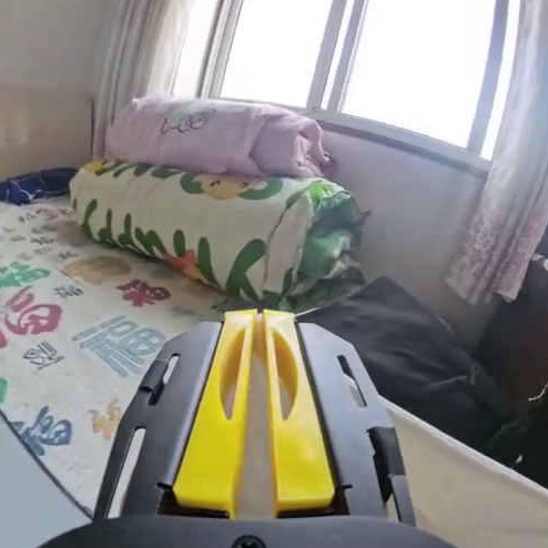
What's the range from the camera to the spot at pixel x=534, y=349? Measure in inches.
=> 32.6
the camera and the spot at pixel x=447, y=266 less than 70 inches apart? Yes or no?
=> yes
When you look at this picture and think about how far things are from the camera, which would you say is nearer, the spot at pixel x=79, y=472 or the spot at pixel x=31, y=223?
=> spot at pixel x=79, y=472
